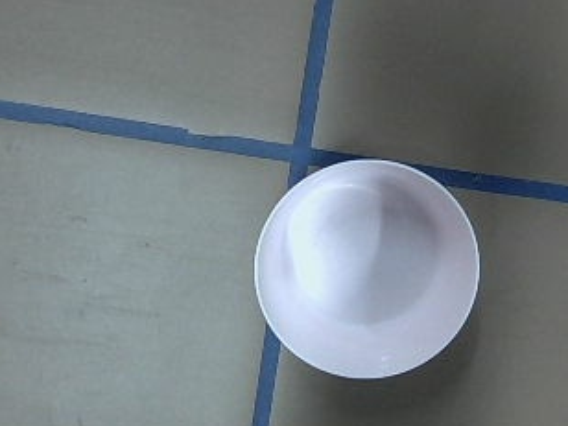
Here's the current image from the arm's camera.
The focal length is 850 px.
Please report the distance between the lens and the point at (50, 216). 19.5 inches
What is the distance between the camera and the point at (83, 292)? 19.8 inches
How far does the point at (126, 141) lie from the point of view of this shot? 19.2 inches
Range to the point at (519, 72)? 18.5 inches
Less than 10 inches between the lens and the point at (214, 303)? True or false? False
How far would I have to move to get from the point at (126, 141) to the point at (50, 216) in a straight line? 2.4 inches
